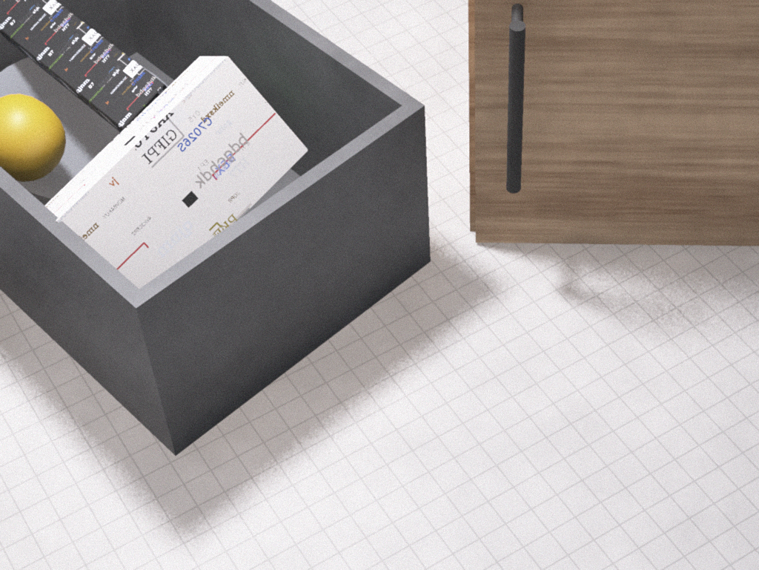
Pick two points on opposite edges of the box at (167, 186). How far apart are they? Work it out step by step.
Physical size ~ 15.9 cm
Edges: (99, 253), (262, 96)
Size in pixels = sqrt((262 - 99)**2 + (253 - 96)**2) = 226 px
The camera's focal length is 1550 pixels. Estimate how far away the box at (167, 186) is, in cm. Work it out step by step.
Depth = focal length * physical size / size in pixels = 1550 * 15.9 / 226 = 109.0 cm
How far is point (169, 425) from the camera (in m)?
1.10
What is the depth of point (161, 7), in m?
1.31
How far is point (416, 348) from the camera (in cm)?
117.9
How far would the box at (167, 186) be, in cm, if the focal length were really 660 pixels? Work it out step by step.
Depth = focal length * physical size / size in pixels = 660 * 15.9 / 226 = 46.4 cm
